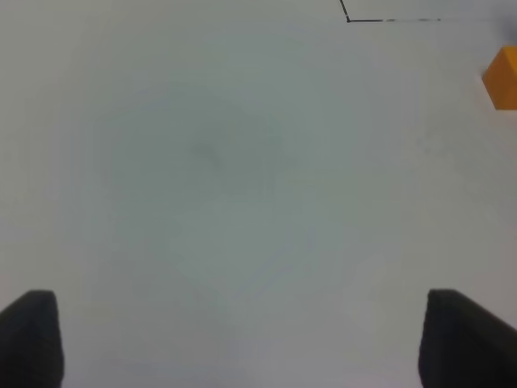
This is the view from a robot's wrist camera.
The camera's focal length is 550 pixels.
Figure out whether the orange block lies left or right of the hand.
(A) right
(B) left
A
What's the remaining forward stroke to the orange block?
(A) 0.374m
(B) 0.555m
A
